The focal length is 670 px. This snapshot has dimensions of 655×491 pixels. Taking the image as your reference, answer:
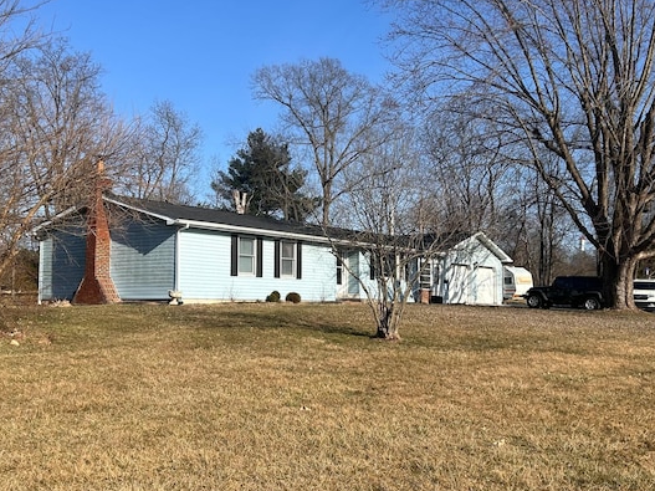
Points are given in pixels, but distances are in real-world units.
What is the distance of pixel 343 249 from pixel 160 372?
27.6 ft

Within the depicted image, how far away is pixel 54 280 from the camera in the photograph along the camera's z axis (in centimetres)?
2287

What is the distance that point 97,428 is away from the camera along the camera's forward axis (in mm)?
5716

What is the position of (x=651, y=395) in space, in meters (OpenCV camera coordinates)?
(3.67, 1.70, 7.59)

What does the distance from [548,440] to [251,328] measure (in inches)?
321

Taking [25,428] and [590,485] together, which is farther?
[25,428]

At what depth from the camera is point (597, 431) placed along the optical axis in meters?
5.87

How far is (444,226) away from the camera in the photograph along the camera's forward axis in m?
12.1

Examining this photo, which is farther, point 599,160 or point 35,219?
point 599,160

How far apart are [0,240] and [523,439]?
9.11 metres

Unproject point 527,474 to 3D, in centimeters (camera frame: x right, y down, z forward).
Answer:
(137, 157, 459)

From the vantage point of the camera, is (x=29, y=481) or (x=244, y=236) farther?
(x=244, y=236)

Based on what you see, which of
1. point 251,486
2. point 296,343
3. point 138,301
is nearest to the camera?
point 251,486

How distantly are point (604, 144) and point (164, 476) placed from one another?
1983cm

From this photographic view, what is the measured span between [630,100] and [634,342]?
9332 millimetres

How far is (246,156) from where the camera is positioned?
47.3 meters

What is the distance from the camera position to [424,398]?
7219 millimetres

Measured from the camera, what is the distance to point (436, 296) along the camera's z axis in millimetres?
30324

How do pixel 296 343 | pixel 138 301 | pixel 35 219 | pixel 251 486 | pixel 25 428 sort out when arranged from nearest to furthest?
1. pixel 251 486
2. pixel 25 428
3. pixel 296 343
4. pixel 35 219
5. pixel 138 301

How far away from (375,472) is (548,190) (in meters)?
19.2

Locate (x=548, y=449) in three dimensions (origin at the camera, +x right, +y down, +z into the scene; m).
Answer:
(1.74, 1.60, 5.27)

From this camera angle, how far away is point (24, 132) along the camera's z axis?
13187 mm

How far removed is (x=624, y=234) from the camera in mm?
22723
